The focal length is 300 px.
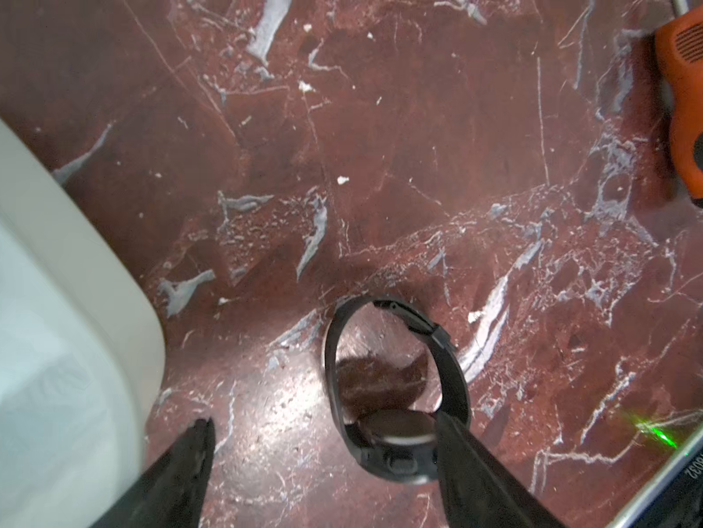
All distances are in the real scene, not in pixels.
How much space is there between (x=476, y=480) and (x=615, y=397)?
0.665ft

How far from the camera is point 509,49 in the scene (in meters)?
0.154

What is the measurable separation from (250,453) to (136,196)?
0.123 m

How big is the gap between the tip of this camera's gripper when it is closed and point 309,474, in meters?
0.080

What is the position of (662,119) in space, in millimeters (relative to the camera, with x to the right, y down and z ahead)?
(181, -79, 191)

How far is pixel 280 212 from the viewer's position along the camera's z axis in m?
0.131

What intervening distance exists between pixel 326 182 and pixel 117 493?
0.125 m

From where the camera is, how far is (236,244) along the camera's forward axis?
0.126 meters

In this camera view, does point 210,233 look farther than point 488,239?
No

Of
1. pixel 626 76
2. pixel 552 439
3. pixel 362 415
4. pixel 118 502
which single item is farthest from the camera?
pixel 552 439

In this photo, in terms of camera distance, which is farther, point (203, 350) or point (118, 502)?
point (203, 350)

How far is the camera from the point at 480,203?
0.161 meters

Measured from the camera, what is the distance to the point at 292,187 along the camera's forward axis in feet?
0.429

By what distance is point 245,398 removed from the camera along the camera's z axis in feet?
0.449

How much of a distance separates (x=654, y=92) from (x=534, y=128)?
0.083 meters

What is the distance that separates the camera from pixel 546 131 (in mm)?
168

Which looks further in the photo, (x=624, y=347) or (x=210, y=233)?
(x=624, y=347)

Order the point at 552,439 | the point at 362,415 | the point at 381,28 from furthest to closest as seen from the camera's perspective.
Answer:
1. the point at 552,439
2. the point at 362,415
3. the point at 381,28

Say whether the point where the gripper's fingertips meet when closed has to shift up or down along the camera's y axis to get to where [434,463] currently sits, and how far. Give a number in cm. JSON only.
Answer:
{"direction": "down", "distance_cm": 2.2}

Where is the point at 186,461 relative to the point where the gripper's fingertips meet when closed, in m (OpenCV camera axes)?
(-0.034, -0.002, -0.022)

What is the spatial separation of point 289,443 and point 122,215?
0.410 feet

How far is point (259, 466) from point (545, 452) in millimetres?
180

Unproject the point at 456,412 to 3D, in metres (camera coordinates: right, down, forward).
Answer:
(0.048, 0.065, 0.144)

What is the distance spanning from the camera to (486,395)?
0.180 m

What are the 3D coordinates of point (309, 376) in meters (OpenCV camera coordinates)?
(-0.022, 0.052, 0.145)

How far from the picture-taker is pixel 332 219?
0.454ft

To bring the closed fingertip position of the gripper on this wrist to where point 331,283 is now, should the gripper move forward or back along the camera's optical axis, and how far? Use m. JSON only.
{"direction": "forward", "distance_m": 0.047}
